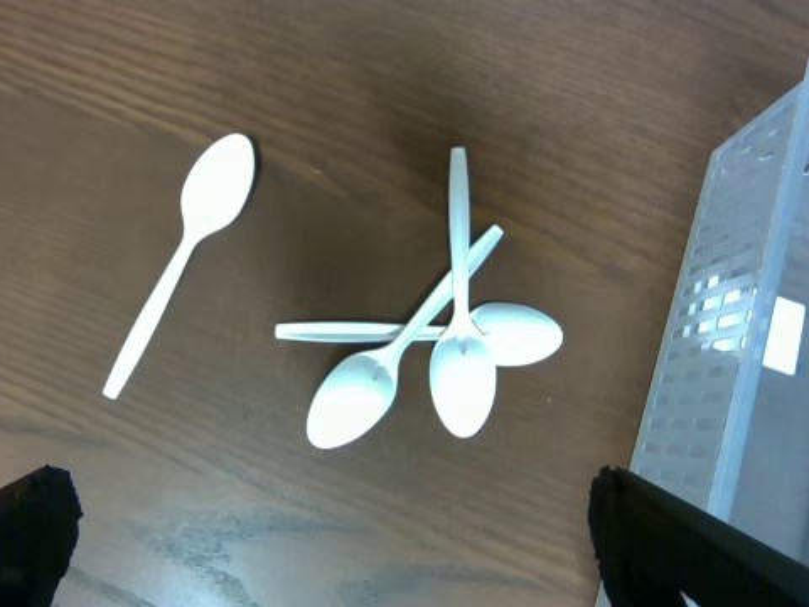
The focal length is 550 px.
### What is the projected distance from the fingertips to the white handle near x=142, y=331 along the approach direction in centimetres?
20.6 cm.

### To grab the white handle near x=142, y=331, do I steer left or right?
Left.

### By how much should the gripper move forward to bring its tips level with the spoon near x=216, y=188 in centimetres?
24.9 cm.

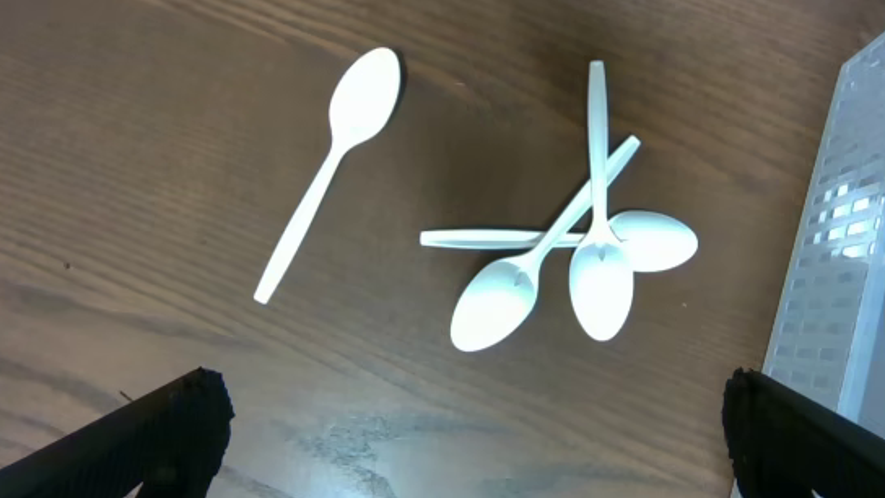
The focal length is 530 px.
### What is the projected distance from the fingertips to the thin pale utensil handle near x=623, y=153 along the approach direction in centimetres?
24.2 cm.

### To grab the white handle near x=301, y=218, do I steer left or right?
Left.

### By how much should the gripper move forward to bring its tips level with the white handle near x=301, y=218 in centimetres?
21.3 cm.

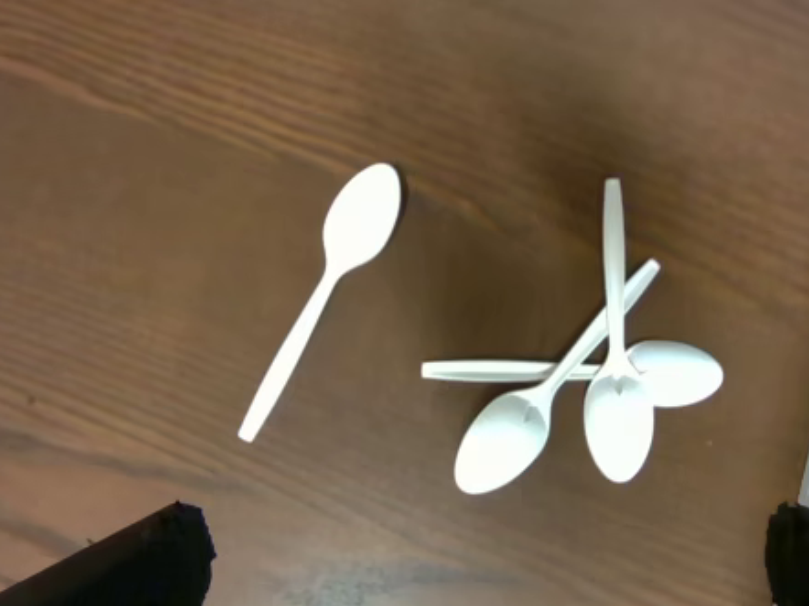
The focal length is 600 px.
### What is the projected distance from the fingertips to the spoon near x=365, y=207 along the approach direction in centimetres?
26.0 cm.

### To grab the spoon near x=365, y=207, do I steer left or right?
Left.

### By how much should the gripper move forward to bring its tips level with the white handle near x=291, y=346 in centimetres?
21.9 cm.

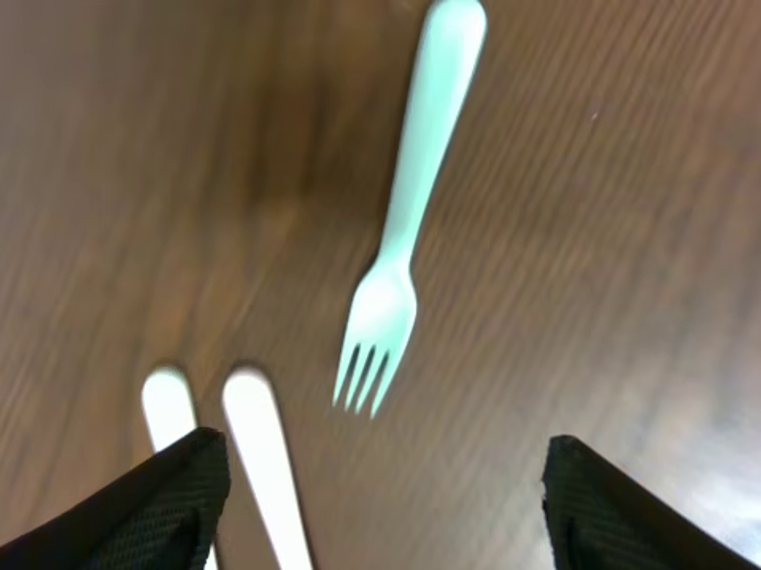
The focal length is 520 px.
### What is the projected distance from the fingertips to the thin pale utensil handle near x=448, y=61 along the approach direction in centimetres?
13.4 cm.

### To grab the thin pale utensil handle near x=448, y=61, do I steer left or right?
Right.

